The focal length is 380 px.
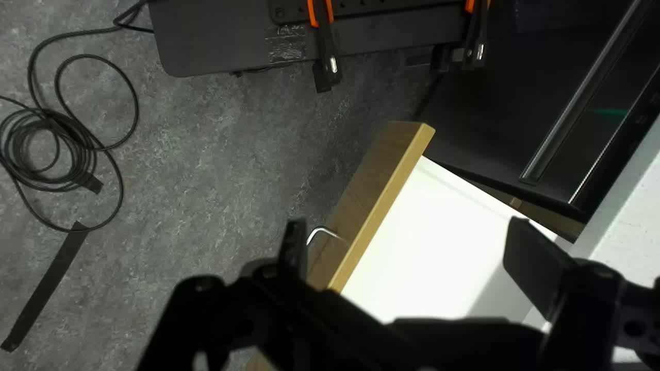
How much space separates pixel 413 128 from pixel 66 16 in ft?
3.74

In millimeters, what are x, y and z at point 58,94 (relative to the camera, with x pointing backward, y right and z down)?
(-1113, -802, -269)

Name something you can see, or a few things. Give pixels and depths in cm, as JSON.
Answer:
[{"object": "drawer", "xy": [379, 205], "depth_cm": 42.7}]

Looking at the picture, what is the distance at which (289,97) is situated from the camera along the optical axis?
120.7 cm

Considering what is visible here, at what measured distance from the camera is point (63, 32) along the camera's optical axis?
108.9 cm

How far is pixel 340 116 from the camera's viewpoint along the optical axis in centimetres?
124.1

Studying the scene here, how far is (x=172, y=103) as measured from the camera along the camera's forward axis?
45.87 inches

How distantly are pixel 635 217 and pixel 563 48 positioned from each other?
34.9cm

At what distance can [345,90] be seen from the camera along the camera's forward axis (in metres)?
1.23

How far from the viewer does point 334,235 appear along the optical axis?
0.49 meters

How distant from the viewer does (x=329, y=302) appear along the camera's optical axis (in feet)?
0.31

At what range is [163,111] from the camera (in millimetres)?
1165

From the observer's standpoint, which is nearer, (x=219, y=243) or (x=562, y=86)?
(x=562, y=86)

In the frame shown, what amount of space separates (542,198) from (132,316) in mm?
1297

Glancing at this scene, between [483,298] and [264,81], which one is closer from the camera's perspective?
[483,298]

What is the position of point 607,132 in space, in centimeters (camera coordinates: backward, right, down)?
(-51.7, 37.6, -7.4)

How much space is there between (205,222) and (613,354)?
49.90 inches
